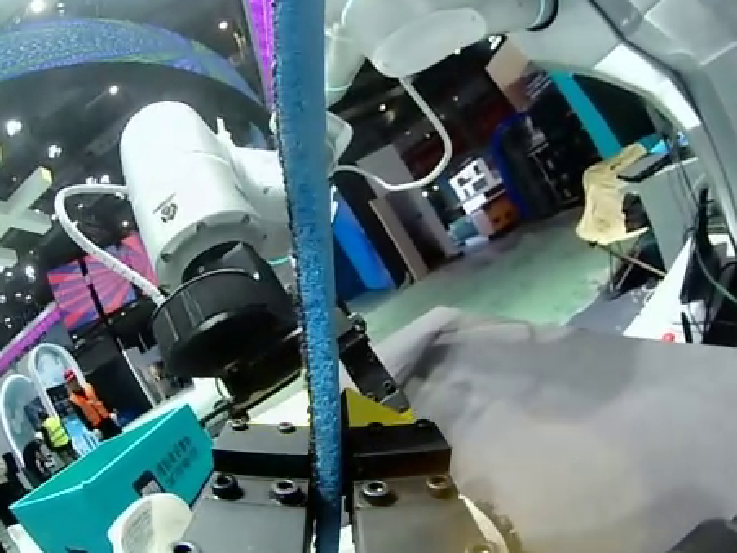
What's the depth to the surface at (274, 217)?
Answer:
It's roughly 32.3cm from the lens.
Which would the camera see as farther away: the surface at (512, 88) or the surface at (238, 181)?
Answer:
Probably the surface at (512, 88).
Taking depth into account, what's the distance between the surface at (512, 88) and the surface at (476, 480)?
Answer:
About 550.8cm.
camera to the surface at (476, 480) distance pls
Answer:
It's about 24.9cm away.
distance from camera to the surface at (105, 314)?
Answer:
The camera is 520.1cm from the surface at (105, 314).
